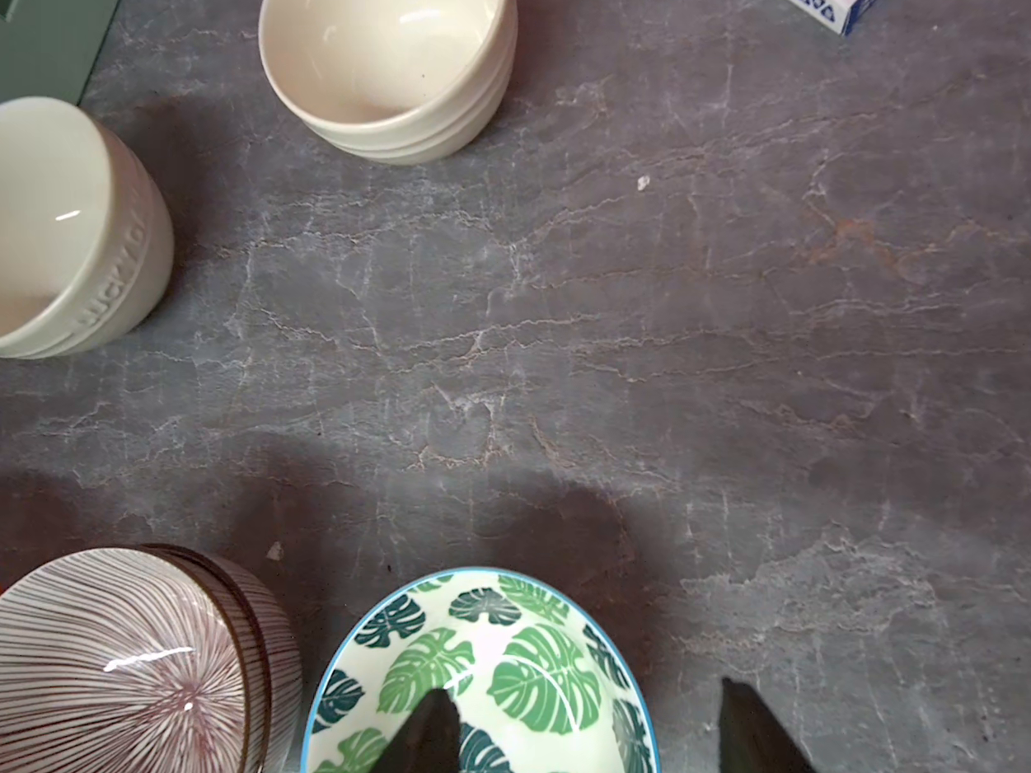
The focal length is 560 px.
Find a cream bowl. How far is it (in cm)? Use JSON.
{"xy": [31, 261], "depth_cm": 29.3}
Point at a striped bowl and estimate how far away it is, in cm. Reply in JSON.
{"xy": [114, 714], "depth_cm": 22.2}
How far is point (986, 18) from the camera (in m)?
0.255
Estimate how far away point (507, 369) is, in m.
0.262
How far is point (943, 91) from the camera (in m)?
0.252
